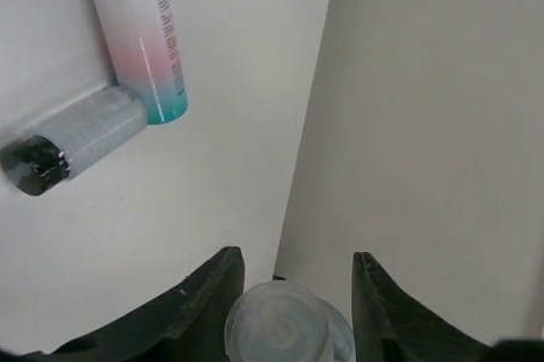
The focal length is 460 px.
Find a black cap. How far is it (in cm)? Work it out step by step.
Pixel: (36, 166)
Opposite edges: (9, 178), (58, 149)
Span in pixels = sqrt((58 - 9)**2 + (178 - 149)**2) = 57 px
True span ~ 3.2 cm
Distance from the camera = focal length * true span / span in pixels = 460 * 3.2 / 57 = 25.8 cm
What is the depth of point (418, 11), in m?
0.717
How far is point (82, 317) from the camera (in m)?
0.361
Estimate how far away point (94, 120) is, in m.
0.280
